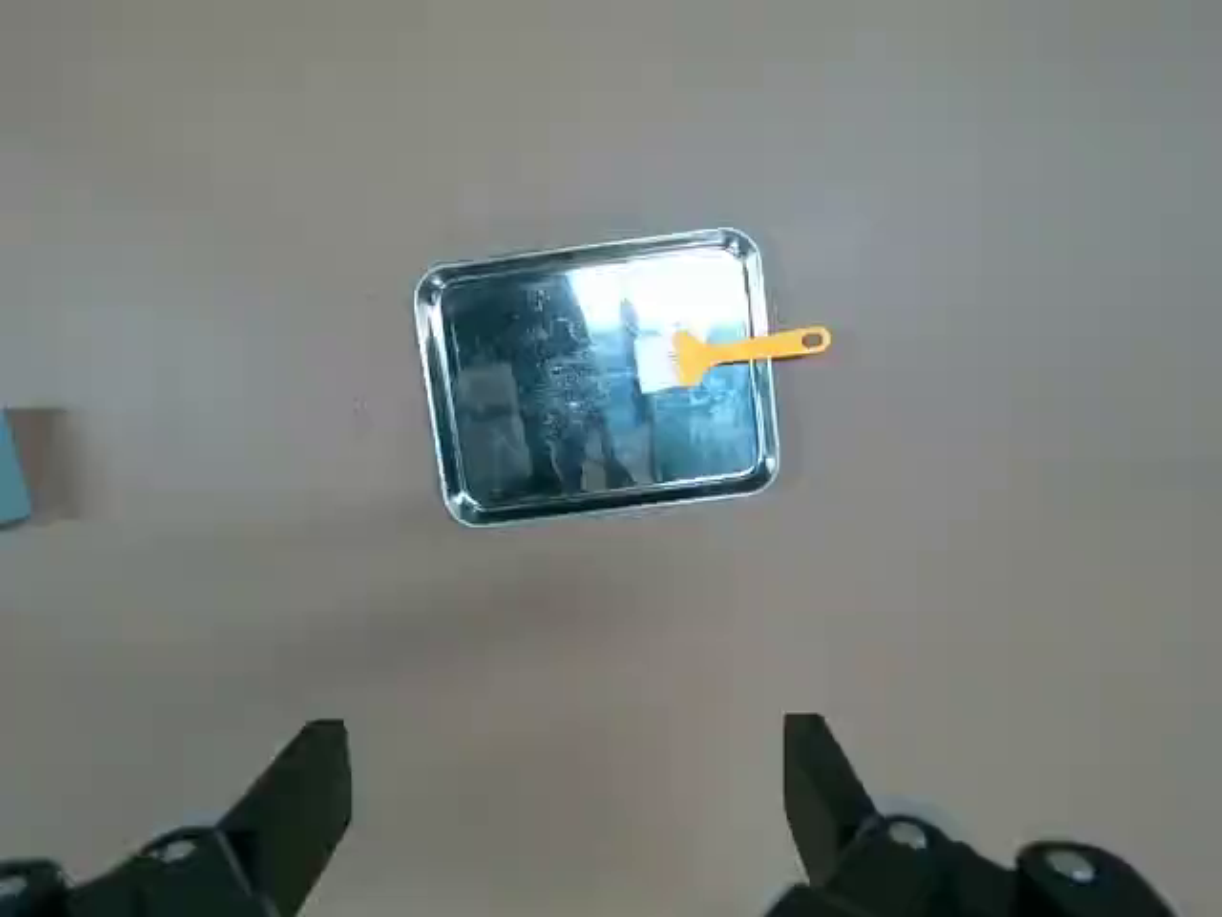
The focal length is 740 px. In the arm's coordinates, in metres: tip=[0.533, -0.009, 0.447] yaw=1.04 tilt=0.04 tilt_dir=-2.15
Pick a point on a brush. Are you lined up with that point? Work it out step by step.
Brush: at (676, 362)
Where the gripper would land: (624, 466)
Gap right in the image ≈ 0.041 m
Gap up in the image ≈ 0.083 m
Image right, in the arm's axes = (cos(yaw), sin(yaw)) = (cos(1.04), sin(1.04)) = (0.506, 0.862)
Image up, in the arm's axes = (-sin(yaw), cos(yaw)) = (-0.862, 0.506)
Move = gap right * image right + gap up * image up = 0.041 * (0.506, 0.862) + 0.083 * (-0.862, 0.506) = (-0.051, 0.077) m
New position = tip + move = (0.533, -0.009) + (-0.051, 0.077) = (0.482, 0.068) m
Length of the move = sqrt((-0.051)^2 + 0.077^2) = 0.092 m
Lined up (within 0.02 m)? 0.092 >= 0.02, so no
